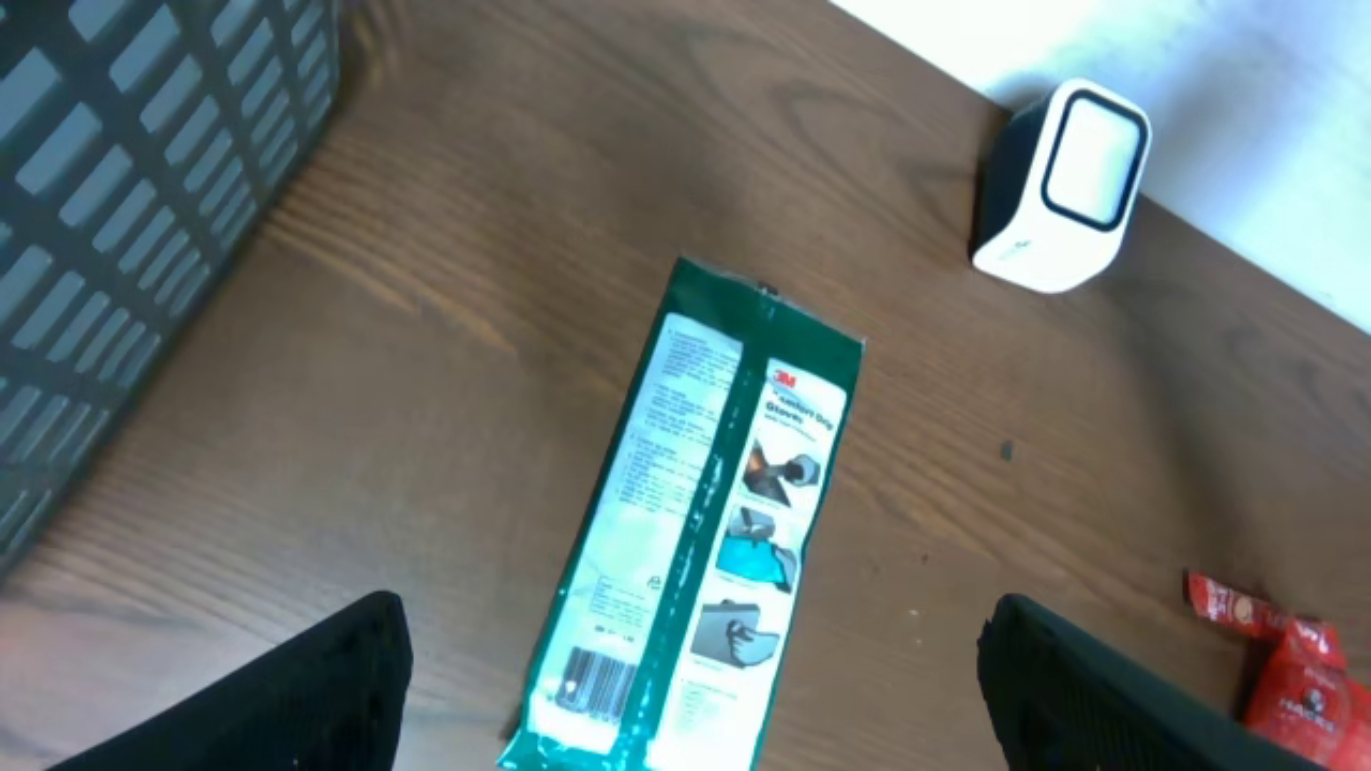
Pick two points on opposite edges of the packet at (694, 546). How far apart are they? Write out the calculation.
Physical size ~ 13.1 cm
Opposite edges: (589, 511), (800, 582)
Size in the image = sqrt((800 - 589)**2 + (582 - 511)**2) = 223 px
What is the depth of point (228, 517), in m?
0.334
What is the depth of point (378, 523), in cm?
35.5
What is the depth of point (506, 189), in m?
0.414
